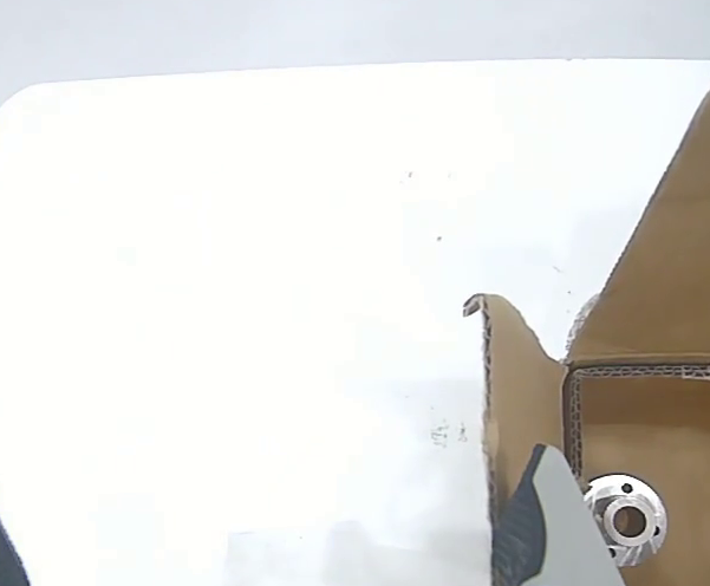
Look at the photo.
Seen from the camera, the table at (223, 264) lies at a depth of 43.8 cm.
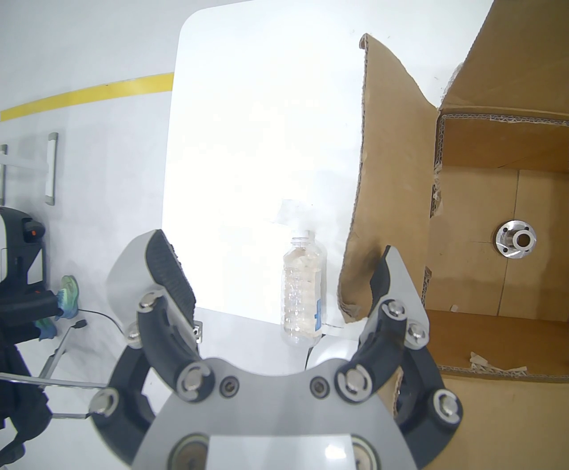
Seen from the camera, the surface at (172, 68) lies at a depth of 108.4 cm.
